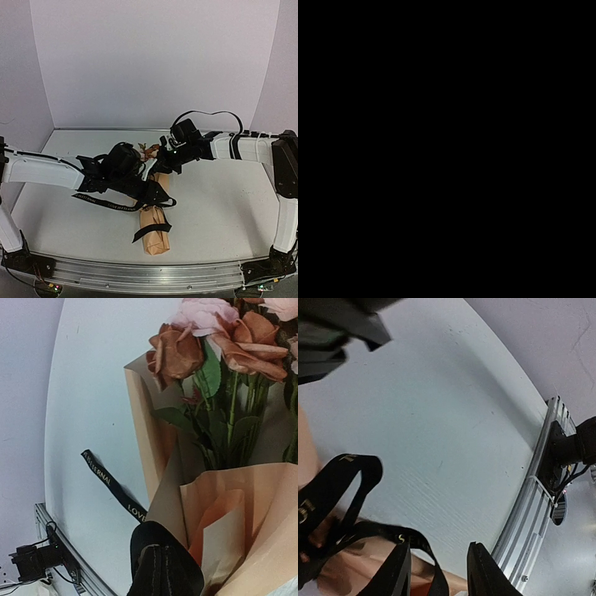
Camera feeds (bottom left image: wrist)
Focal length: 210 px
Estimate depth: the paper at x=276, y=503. 3.6 inches
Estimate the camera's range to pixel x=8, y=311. 15.9 inches
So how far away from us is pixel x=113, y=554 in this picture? 13.7 inches
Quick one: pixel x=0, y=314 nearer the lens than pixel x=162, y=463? Nope
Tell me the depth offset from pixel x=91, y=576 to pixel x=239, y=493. -10.8 inches
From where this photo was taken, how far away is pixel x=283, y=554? 3.5 inches
